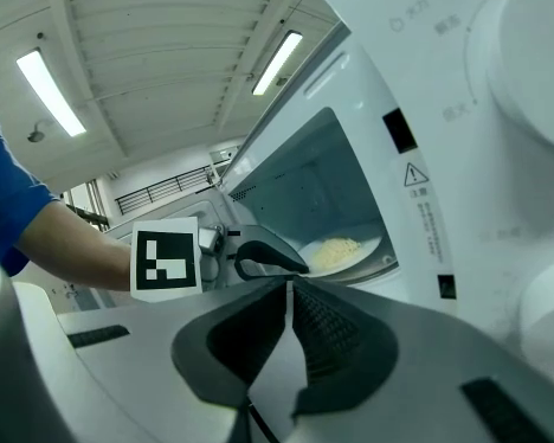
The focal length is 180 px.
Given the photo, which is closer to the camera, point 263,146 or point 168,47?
point 263,146

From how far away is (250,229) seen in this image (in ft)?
0.706

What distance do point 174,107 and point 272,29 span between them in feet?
6.056

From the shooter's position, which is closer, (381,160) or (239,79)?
(381,160)

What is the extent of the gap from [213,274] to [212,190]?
0.193m

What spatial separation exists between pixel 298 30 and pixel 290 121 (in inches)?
111.20

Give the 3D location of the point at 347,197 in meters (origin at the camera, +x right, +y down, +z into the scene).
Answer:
(0.177, -0.058, 0.426)

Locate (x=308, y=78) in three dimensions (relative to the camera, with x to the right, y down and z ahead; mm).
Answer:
(20, -94, 94)

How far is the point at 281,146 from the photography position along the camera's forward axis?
154mm

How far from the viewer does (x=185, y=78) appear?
5.775 feet

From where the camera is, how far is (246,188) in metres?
0.347

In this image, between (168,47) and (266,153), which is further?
(168,47)

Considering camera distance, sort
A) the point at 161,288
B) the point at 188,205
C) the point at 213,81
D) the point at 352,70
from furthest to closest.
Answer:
the point at 213,81, the point at 188,205, the point at 161,288, the point at 352,70

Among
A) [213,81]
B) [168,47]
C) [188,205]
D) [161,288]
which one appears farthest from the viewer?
[213,81]

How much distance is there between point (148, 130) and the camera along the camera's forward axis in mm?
2425

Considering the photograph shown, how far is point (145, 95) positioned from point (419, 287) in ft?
9.559

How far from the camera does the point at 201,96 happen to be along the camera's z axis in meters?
2.283

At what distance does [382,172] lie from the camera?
0.093 m

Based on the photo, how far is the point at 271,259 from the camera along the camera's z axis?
0.776 feet

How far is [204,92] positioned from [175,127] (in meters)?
0.944

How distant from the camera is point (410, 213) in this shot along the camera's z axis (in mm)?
91

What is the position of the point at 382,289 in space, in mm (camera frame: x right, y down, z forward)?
(109, 74, 169)

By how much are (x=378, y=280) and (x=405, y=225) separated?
0.111m
